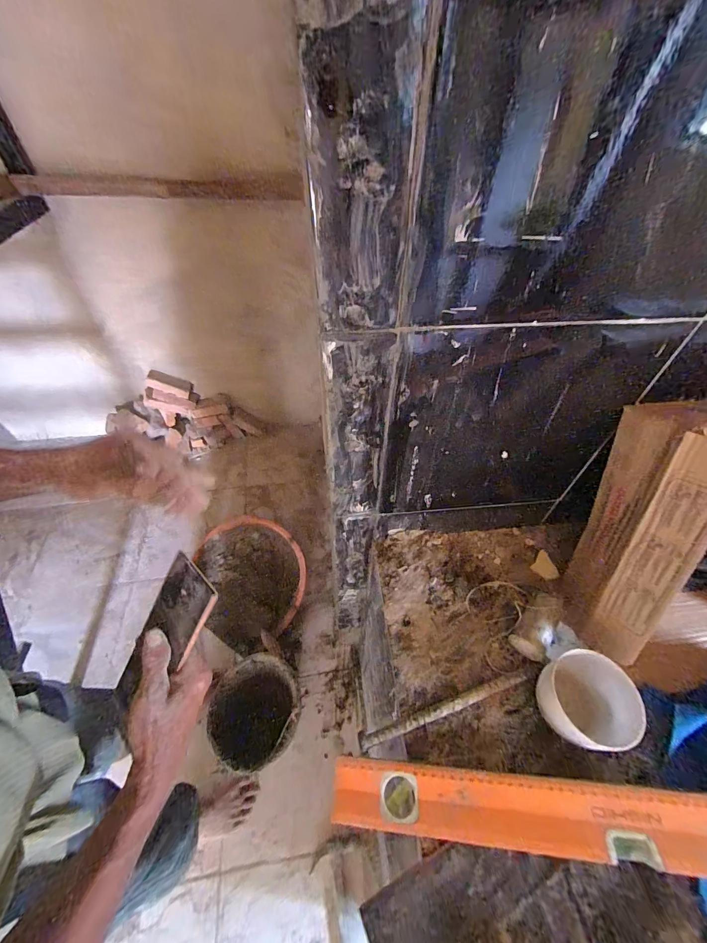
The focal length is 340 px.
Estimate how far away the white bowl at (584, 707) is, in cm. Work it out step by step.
Opposite edges: (536, 700), (643, 701)
Actual span ~ 12.9 cm
Span in the image = sqrt((643 - 536)**2 + (701 - 700)**2) = 107 px
Depth = focal length * actual span / span in the image = 340 * 12.9 / 107 = 41.0 cm
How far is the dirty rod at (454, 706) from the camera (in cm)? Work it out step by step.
Opposite edges: (360, 745), (529, 671)
Actual span ~ 23.4 cm
Span in the image = sqrt((529 - 360)**2 + (745 - 671)**2) = 184 px
Depth = focal length * actual span / span in the image = 340 * 23.4 / 184 = 43.2 cm
